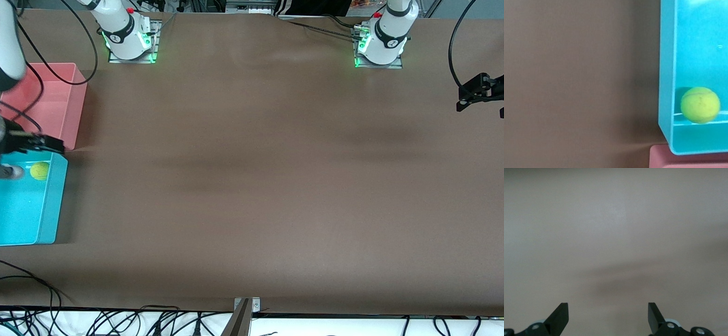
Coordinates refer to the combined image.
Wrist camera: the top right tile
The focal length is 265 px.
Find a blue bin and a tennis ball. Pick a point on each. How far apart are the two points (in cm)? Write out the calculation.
Blue bin: pixel (667, 62), depth ~ 40.4 cm
Tennis ball: pixel (701, 105), depth ~ 43.6 cm
Offset across the image ~ 9.5 cm
Depth offset = 43.6 - 40.4 = 3.2 cm
Distance = sqrt(offset across the image**2 + depth offset**2) = sqrt(9.5**2 + 3.2**2) = 10.0 cm
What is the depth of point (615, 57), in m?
0.452
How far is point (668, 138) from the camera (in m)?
0.413
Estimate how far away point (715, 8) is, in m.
0.434
